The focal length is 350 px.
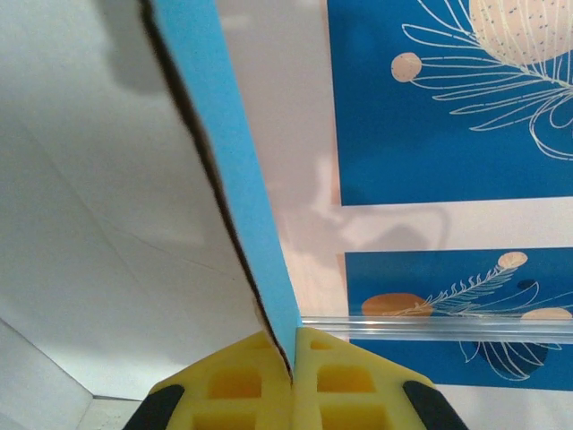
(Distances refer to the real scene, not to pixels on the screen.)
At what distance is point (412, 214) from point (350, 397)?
569mm

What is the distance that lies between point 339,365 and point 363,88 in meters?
0.425

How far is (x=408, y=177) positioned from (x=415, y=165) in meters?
0.025

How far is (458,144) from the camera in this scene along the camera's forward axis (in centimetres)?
48.7

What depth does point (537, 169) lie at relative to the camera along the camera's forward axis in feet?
1.647

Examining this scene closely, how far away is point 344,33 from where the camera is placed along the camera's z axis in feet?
1.308

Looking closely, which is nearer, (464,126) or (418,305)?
(464,126)

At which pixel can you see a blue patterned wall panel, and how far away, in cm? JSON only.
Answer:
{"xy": [448, 98], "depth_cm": 44.1}

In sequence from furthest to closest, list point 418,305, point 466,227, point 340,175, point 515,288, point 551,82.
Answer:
1. point 418,305
2. point 515,288
3. point 466,227
4. point 340,175
5. point 551,82

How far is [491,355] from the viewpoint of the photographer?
78.0 cm

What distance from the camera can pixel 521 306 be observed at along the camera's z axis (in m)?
0.755

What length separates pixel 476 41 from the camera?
391 millimetres

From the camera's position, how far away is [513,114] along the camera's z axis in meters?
0.447

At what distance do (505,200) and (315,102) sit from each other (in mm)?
341

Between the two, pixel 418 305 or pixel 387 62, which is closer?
pixel 387 62

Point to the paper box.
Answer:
(107,224)

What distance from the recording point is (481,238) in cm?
61.5

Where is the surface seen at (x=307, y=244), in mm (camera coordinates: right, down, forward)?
(39, 56, 672)

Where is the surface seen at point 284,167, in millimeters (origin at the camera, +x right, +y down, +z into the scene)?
(-4, -73, 543)
